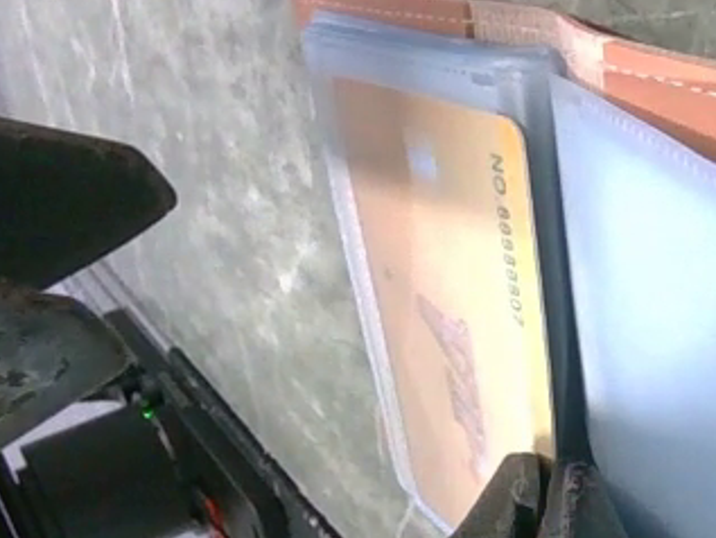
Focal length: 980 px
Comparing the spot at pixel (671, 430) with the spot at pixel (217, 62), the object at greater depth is the spot at pixel (217, 62).
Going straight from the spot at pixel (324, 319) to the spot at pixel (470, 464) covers 0.099 m.
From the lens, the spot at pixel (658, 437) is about 0.115 m away.
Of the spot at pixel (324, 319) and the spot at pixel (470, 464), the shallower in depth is the spot at pixel (470, 464).
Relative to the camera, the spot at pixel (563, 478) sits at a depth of 0.126 m.
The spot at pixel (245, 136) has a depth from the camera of 0.266 m.
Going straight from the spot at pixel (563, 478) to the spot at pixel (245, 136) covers 0.162 m.
